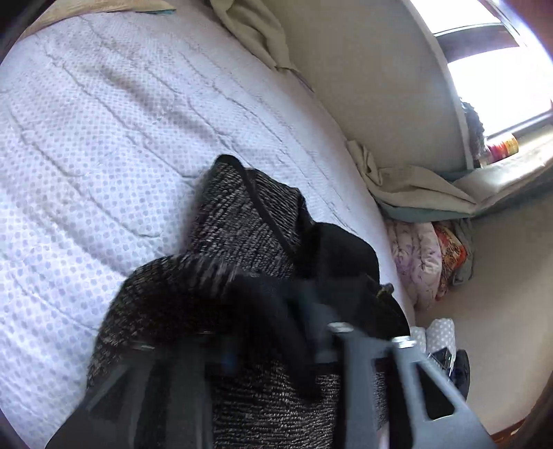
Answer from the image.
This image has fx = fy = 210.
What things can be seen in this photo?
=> A dark speckled garment, a white dotted bed cover, some beige cloth, a floral pillow, a window and a blurry black gripper.
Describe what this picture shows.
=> A blurry black gripper is over a dark speckled knit garment lying on a white dotted bed cover, with a window and pillows in the background.
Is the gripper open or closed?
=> Too blurry to tell
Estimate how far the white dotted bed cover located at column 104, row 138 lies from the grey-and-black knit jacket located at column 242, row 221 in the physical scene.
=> roughly 137 mm
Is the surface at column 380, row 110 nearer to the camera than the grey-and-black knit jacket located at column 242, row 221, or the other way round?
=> the grey-and-black knit jacket located at column 242, row 221
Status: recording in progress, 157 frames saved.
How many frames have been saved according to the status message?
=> 157 frames
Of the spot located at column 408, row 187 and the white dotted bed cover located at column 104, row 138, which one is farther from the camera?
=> the spot located at column 408, row 187
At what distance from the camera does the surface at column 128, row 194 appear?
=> roughly 127 mm
